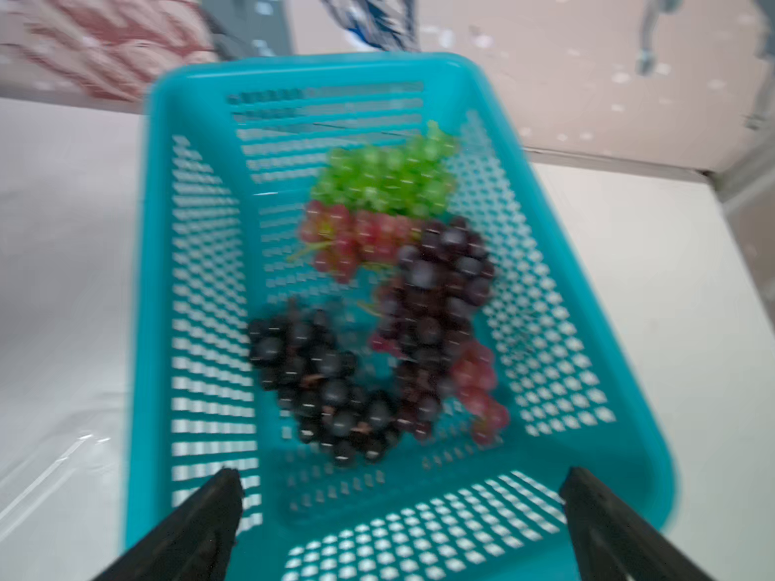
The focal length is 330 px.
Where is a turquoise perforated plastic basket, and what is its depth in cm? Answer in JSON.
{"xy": [147, 309], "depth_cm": 17.8}
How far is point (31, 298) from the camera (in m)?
0.273
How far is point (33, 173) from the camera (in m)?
0.318
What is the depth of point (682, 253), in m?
0.375
